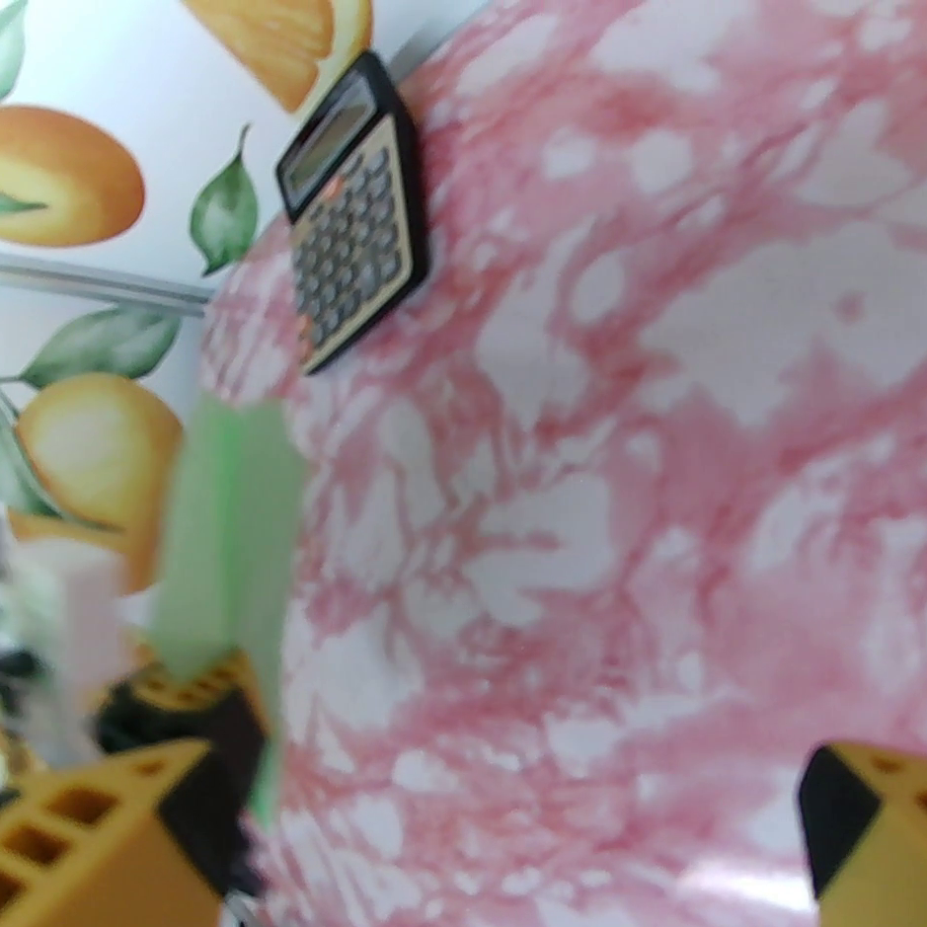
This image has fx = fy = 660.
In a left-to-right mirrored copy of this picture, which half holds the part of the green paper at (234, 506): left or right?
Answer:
Right.
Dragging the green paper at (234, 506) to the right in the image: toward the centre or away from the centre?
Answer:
Toward the centre.
